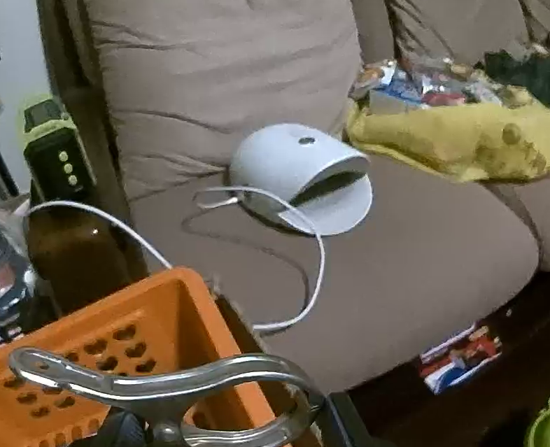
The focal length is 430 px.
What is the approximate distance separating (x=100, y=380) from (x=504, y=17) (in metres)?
1.28

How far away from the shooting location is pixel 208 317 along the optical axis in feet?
0.87

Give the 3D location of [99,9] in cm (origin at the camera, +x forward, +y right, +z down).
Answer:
(65.4, -29.5, -39.3)

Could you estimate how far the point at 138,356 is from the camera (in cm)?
31.4

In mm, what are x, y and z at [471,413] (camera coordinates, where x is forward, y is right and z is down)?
(728, 400, 355)

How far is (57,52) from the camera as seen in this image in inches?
32.92

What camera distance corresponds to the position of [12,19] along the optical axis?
0.78 m

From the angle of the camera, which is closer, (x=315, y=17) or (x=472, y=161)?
(x=472, y=161)

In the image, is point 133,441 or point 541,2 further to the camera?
point 541,2

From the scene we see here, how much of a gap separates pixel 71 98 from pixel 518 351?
3.630 feet

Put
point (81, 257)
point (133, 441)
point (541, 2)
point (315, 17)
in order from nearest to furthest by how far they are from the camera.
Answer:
1. point (133, 441)
2. point (81, 257)
3. point (315, 17)
4. point (541, 2)

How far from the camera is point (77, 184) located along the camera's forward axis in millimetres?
392

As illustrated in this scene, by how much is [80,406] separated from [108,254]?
0.439 ft

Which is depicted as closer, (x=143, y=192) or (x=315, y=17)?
(x=143, y=192)

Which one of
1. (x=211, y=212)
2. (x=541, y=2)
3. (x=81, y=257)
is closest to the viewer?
(x=81, y=257)

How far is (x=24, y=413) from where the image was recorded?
0.28 m

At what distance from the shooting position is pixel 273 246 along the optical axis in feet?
1.85

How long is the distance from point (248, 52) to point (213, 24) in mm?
82

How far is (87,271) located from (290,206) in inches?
11.49

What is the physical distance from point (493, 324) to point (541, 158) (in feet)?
1.45

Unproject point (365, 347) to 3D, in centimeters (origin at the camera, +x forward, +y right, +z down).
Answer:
(46.7, 10.5, 13.7)

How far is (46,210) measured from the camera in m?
0.39

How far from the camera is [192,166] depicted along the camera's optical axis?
0.71m
